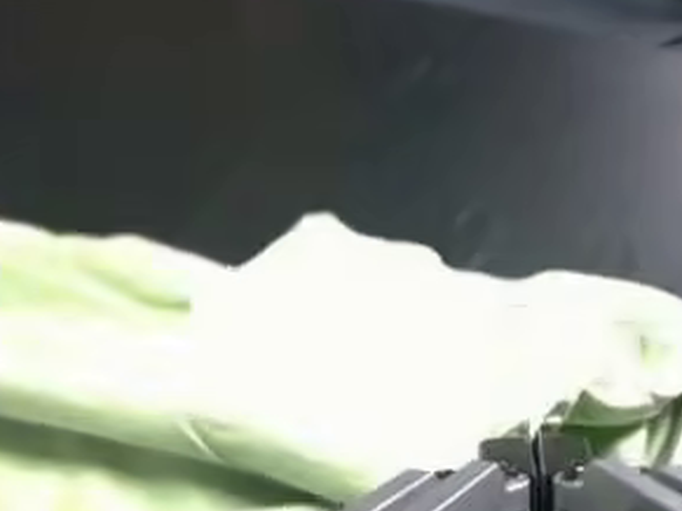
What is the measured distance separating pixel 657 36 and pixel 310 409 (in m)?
2.743

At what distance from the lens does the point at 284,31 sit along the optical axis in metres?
0.530

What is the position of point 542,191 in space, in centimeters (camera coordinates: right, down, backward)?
(10.0, -3.2, -37.1)

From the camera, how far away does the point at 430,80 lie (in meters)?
0.470

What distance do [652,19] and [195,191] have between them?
2794mm

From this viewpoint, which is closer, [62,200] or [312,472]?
[312,472]

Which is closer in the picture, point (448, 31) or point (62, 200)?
point (62, 200)

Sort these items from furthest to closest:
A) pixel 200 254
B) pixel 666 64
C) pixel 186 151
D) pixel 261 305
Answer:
pixel 666 64, pixel 186 151, pixel 200 254, pixel 261 305

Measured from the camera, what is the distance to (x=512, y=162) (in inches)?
15.42

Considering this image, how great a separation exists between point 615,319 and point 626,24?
9.074ft

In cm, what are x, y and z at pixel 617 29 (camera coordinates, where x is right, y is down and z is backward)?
(100.0, -82.5, -267.6)

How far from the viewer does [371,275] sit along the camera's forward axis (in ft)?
1.008

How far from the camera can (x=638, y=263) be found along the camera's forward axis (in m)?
0.323

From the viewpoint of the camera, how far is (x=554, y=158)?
39.5 centimetres

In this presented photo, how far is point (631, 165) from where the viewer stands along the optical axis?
15.28 inches

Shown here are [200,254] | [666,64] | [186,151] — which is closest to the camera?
[200,254]

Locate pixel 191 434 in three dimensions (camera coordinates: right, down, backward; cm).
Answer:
(-4.4, 5.4, -24.5)

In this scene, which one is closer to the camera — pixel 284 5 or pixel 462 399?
pixel 462 399

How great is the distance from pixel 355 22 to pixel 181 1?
0.125 metres

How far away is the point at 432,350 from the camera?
0.266 metres

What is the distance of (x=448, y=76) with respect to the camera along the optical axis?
1.552 ft

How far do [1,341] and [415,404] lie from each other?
13.3cm

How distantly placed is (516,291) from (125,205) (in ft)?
0.611
